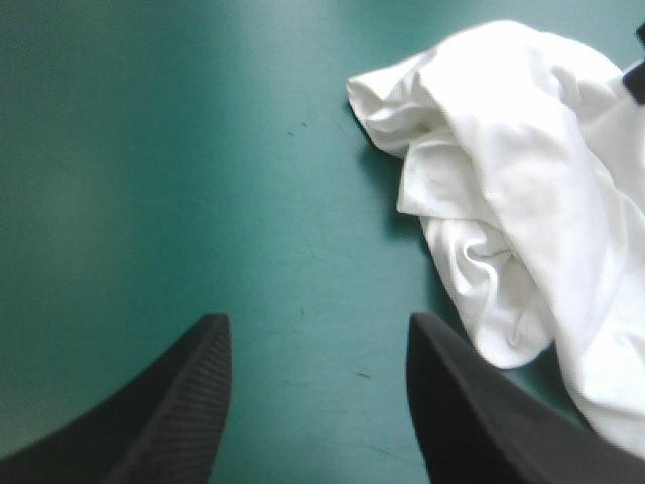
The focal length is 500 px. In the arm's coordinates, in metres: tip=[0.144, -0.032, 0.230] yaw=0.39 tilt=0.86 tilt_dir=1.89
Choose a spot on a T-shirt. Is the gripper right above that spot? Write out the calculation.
T-shirt: pixel (525, 182)
Spot straight below the gripper: (300, 424)
Error right in the image: about 0.127 m
Error up in the image: about 0.122 m
Image right, in the arm's axes = (cos(yaw), sin(yaw)) = (cos(0.39), sin(0.39)) = (0.925, 0.380)
Image up, in the arm's axes = (-sin(yaw), cos(yaw)) = (-0.380, 0.925)
Move = error right * image right + error up * image up = 0.127 * (0.925, 0.380) + 0.122 * (-0.380, 0.925) = (0.071, 0.161) m
New position = tip + move = (0.144, -0.032) + (0.071, 0.161) = (0.215, 0.129) m
Distance to move = sqrt(0.071^2 + 0.161^2) = 0.176 m
Lined up (within 0.02 m)? 0.176 >= 0.02, so no
